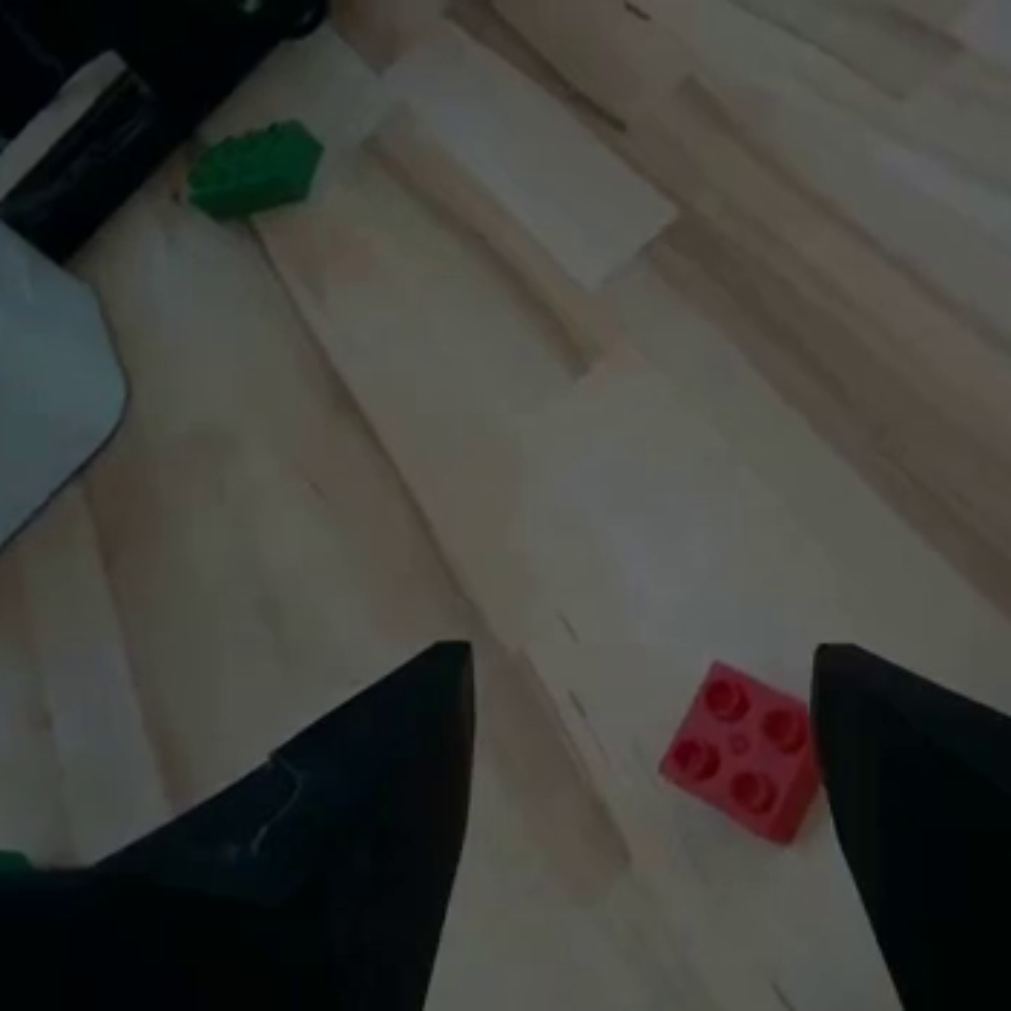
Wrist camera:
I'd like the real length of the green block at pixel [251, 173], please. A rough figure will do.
About 3 inches.
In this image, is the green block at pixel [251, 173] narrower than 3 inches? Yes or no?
Yes.
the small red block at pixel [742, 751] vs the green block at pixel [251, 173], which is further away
The green block.
